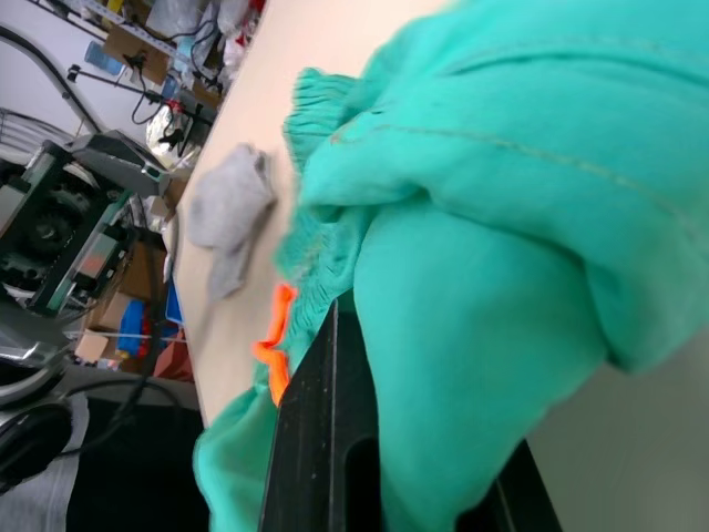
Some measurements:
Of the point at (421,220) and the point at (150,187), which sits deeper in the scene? the point at (150,187)
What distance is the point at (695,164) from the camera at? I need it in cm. 6.3 cm
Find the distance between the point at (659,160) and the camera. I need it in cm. 6.4 cm
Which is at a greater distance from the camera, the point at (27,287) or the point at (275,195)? the point at (275,195)
